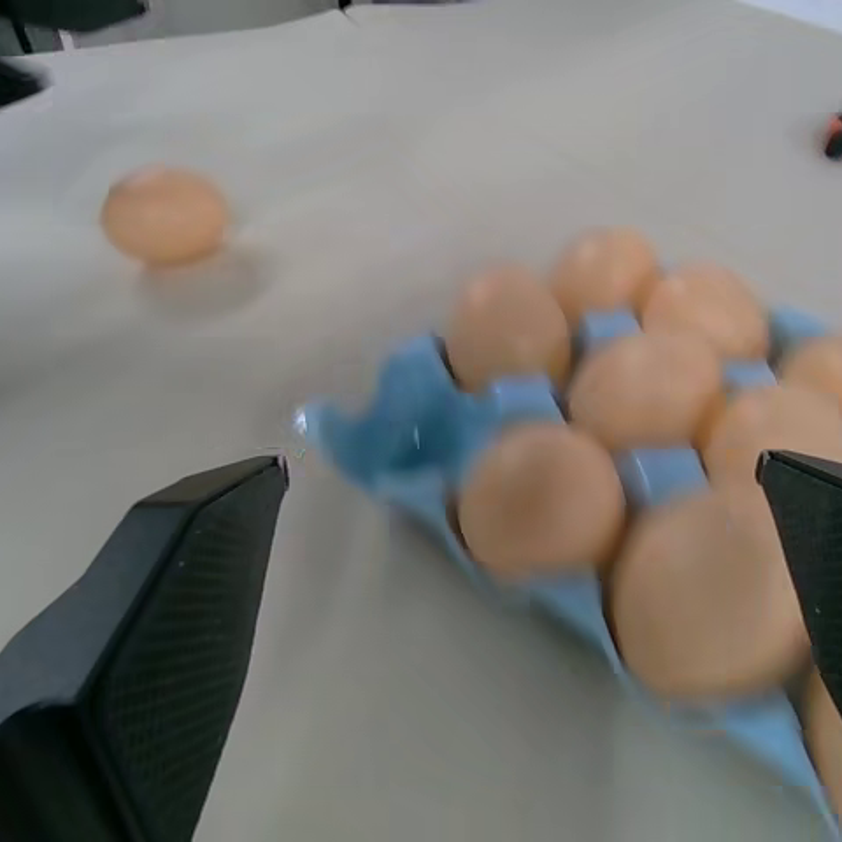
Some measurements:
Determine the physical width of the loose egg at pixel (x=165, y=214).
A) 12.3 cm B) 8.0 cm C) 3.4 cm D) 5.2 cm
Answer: D
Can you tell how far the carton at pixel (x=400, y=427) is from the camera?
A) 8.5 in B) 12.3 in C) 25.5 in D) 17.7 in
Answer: A
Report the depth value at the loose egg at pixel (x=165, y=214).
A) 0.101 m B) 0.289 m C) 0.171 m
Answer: B
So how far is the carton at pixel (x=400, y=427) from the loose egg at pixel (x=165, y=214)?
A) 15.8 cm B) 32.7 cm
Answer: A
